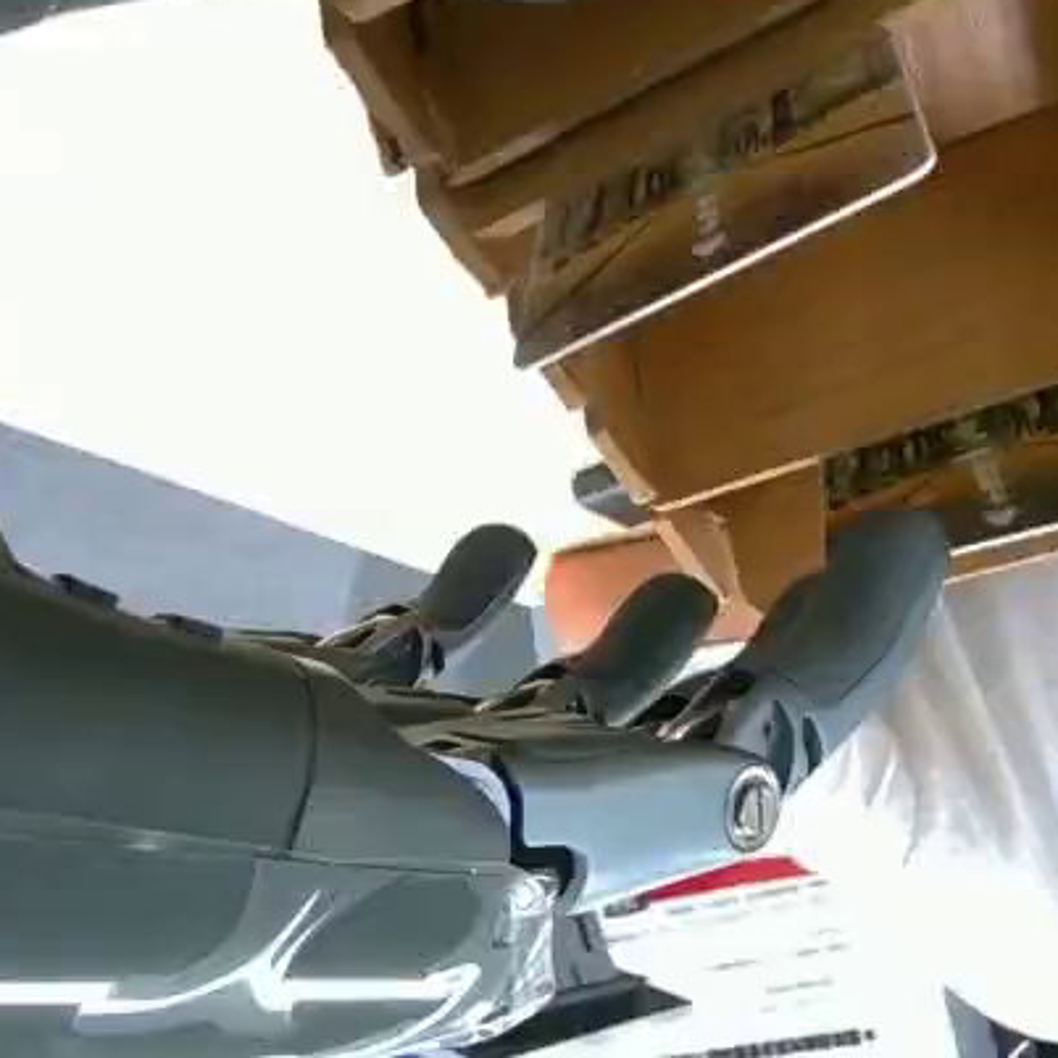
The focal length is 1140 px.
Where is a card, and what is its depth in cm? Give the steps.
Location: (822, 148)
Edges: (512, 307), (912, 101)
Size in the image = √((912 - 512)² + (307 - 101)²) = 450 px
Actual size ≈ 5.5 cm
Distance from the camera = focal length · actual size / size in the image = 1140 · 5.5 / 450 = 13.9 cm
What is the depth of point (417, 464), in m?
0.465
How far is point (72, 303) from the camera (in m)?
0.328
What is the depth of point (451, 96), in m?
0.159
